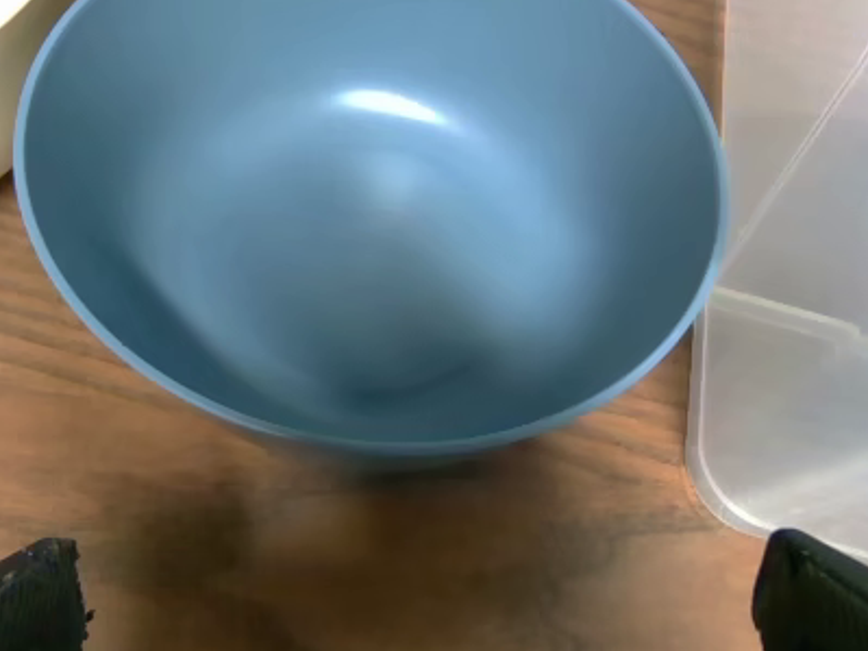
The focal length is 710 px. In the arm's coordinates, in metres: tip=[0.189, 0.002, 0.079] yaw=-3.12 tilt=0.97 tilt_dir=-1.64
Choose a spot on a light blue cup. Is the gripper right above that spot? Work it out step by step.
Light blue cup: at (368, 164)
Going straight down, the gripper lands at: (350, 634)
Gap right in the picture ≈ 0.000 m
Gap up in the picture ≈ 0.146 m
Picture right, in the arm's axes = (cos(yaw), sin(yaw)) = (cos(-3.12), sin(-3.12)) = (-1.000, -0.022)
Picture up, in the arm's axes = (-sin(yaw), cos(yaw)) = (0.022, -1.000)
Move = gap right × picture right + gap up × picture up = 0.000 × (-1.000, -0.022) + 0.146 × (0.022, -1.000) = (0.003, -0.146) m
Goal = tip + move = (0.189, 0.002) + (0.003, -0.146) = (0.192, -0.144) m
Length of the move = √(0.003² + (-0.146)²) = 0.146 m
Lined up (within 0.02 m)? 0.146 ≥ 0.02, so no
